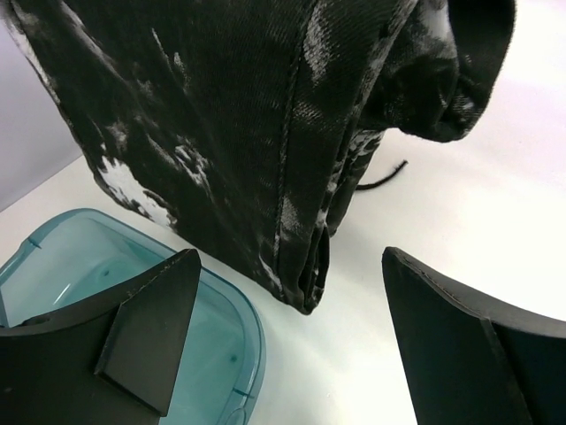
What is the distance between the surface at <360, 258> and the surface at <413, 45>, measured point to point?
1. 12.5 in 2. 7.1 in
1.
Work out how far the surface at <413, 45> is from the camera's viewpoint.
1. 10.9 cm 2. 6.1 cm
1.
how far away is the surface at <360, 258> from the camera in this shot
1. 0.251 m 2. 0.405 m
2.
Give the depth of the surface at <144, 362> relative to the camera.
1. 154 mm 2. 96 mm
2.
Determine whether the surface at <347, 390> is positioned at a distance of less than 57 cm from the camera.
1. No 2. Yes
2.
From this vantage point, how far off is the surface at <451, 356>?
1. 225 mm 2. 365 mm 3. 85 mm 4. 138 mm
3.
